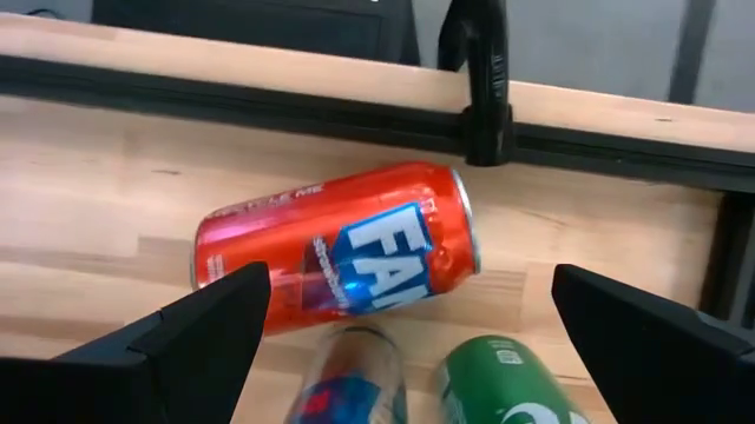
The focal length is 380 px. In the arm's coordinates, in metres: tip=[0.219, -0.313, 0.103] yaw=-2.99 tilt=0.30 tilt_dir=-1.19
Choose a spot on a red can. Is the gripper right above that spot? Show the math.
Red can: at (343, 252)
Where the gripper would land: (419, 254)
Offset right in the image ≈ -0.028 m
Offset up in the image ≈ 0.001 m
Image right, in the arm's axes = (cos(yaw), sin(yaw)) = (cos(-2.99), sin(-2.99)) = (-0.989, -0.151)
Image up, in the arm's axes = (-sin(yaw), cos(yaw)) = (0.151, -0.989)
Move = offset right × image right + offset up × image up = -0.028 × (-0.989, -0.151) + 0.001 × (0.151, -0.989) = (0.028, 0.003) m
Goal = tip + move = (0.219, -0.313) + (0.028, 0.003) = (0.247, -0.310) m
Length of the move = √(0.028² + 0.003²) = 0.028 m
Lined up (within 0.02 m)? 0.028 ≥ 0.02, so no
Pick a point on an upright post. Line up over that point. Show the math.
Upright post: at (484, 83)
Where the gripper would land: (419, 254)
Offset right in the image ≈ 0.029 m
Offset up in the image ≈ 0.072 m
Image right, in the arm's axes = (cos(yaw), sin(yaw)) = (cos(-2.99), sin(-2.99)) = (-0.989, -0.151)
Image up, in the arm's axes = (-sin(yaw), cos(yaw)) = (0.151, -0.989)
Move = offset right × image right + offset up × image up = 0.029 × (-0.989, -0.151) + 0.072 × (0.151, -0.989) = (-0.018, -0.076) m
Goal = tip + move = (0.219, -0.313) + (-0.018, -0.076) = (0.201, -0.389) m
Length of the move = √((-0.018)² + (-0.076)²) = 0.078 m
Already lined up (within 0.02 m)? 0.078 ≥ 0.02, so no
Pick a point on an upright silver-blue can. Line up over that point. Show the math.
Upright silver-blue can: at (348, 377)
Where the gripper would land: (419, 254)
Offset right in the image ≈ -0.029 m
Offset up in the image ≈ -0.055 m
Image right, in the arm's axes = (cos(yaw), sin(yaw)) = (cos(-2.99), sin(-2.99)) = (-0.989, -0.151)
Image up, in the arm's axes = (-sin(yaw), cos(yaw)) = (0.151, -0.989)
Move = offset right × image right + offset up × image up = -0.029 × (-0.989, -0.151) + (-0.055) × (0.151, -0.989) = (0.020, 0.059) m
Goal = tip + move = (0.219, -0.313) + (0.020, 0.059) = (0.239, -0.254) m
Length of the move = √(0.020² + 0.059²) = 0.062 m
Already lined up (within 0.02 m)? 0.062 ≥ 0.02, so no
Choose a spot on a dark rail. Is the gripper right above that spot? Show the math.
Dark rail: at (355, 112)
Where the gripper would land: (419, 254)
Offset right in the image ≈ -0.032 m
Offset up in the image ≈ 0.064 m
Image right, in the arm's axes = (cos(yaw), sin(yaw)) = (cos(-2.99), sin(-2.99)) = (-0.989, -0.151)
Image up, in the arm's axes = (-sin(yaw), cos(yaw)) = (0.151, -0.989)
Move = offset right × image right + offset up × image up = -0.032 × (-0.989, -0.151) + 0.064 × (0.151, -0.989) = (0.041, -0.058) m
Goal = tip + move = (0.219, -0.313) + (0.041, -0.058) = (0.260, -0.371) m
Length of the move = √(0.041² + (-0.058)²) = 0.071 m
Lined up (within 0.02 m)? 0.071 ≥ 0.02, so no
